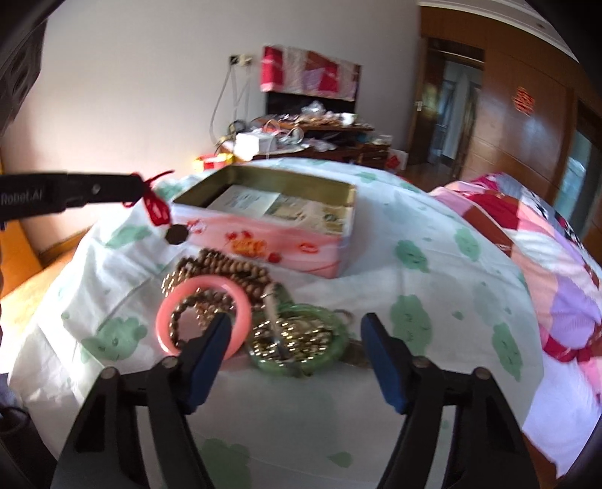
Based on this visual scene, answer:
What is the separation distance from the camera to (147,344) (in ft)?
0.456

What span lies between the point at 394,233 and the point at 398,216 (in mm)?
50

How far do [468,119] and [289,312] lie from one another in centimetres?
502.4

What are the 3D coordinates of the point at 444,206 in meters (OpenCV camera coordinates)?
(0.288, -0.095, 0.365)

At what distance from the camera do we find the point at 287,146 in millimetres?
1267

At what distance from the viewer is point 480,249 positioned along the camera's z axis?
262 millimetres

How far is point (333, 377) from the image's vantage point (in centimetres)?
14.3

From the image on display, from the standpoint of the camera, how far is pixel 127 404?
54 mm

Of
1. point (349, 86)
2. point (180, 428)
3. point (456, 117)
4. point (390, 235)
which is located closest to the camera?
point (180, 428)

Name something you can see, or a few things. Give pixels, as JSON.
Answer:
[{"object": "green bangle", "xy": [269, 362]}, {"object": "pink bangle", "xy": [169, 301]}, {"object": "dark pendant", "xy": [176, 234]}]

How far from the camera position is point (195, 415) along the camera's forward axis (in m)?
0.109

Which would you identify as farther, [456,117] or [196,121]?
[456,117]

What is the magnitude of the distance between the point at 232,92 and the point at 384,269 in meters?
1.575

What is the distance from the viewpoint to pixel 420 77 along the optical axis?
6.469 feet

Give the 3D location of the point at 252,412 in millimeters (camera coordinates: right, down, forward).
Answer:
(-26, 97, 118)

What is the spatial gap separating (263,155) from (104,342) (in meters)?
1.205

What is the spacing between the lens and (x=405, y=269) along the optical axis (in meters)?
0.235

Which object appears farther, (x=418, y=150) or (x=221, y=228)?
(x=418, y=150)
